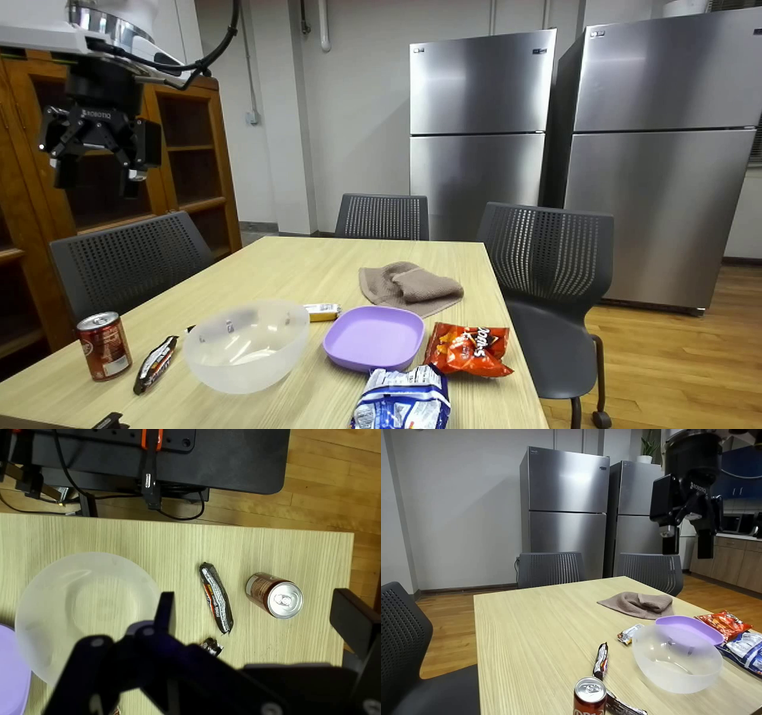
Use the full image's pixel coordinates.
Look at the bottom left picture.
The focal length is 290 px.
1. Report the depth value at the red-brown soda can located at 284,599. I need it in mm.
about 409 millimeters
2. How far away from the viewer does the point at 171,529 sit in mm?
about 479 millimeters
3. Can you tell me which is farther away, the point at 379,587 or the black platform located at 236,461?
the point at 379,587
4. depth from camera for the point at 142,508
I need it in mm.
about 1137 millimeters
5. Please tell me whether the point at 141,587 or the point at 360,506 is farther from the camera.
the point at 360,506
